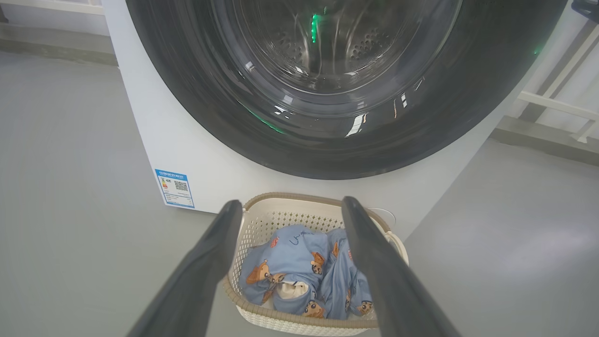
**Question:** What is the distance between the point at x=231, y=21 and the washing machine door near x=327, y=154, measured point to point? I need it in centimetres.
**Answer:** 23.3 cm

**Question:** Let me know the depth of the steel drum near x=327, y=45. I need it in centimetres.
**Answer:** 35.3 cm

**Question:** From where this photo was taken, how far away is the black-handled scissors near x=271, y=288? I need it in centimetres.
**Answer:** no black-handled scissors in this image

